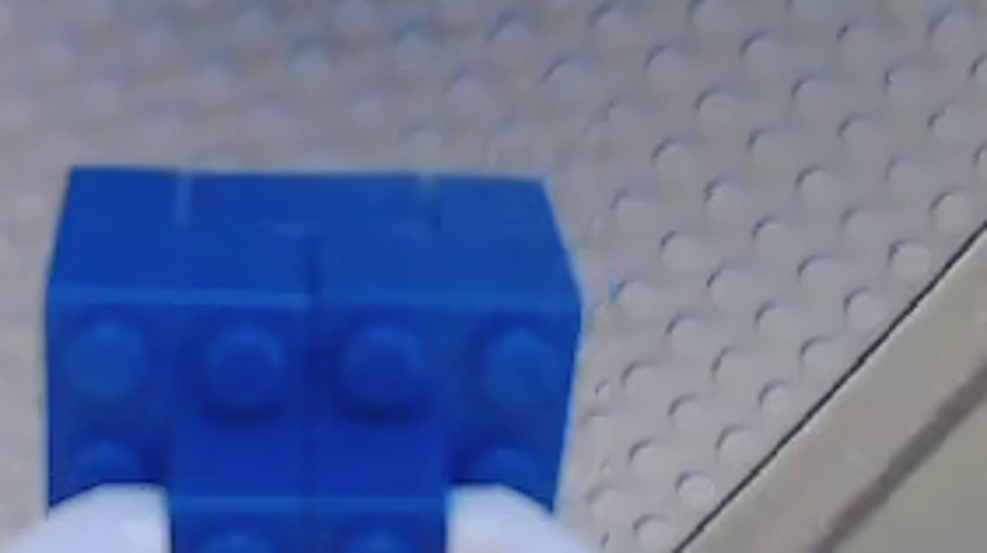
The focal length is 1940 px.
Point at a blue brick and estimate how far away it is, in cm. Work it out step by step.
Position in the image: (309, 355)
Opposite edges: (45, 439), (563, 455)
Span in pixels = √((563 − 45)² + (455 − 439)²) = 518 px
Real span ≈ 3.4 cm
Depth = focal length × real span ÷ span in pixels = 1940 × 3.4 ÷ 518 = 12.7 cm
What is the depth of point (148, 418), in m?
0.121
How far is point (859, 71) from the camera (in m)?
0.215
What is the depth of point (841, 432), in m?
0.236
